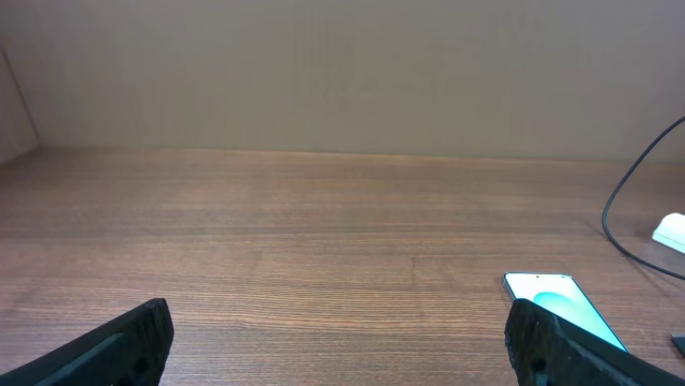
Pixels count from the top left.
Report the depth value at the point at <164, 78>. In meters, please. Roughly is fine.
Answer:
About 0.57 m.
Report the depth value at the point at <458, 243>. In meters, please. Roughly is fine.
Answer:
About 0.41 m.
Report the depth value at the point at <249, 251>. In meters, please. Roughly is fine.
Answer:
About 0.39 m.
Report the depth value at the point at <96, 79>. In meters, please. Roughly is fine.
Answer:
About 0.57 m.
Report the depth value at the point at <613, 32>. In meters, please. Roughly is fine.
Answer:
About 0.54 m.
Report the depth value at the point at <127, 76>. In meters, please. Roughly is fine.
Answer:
About 0.57 m.
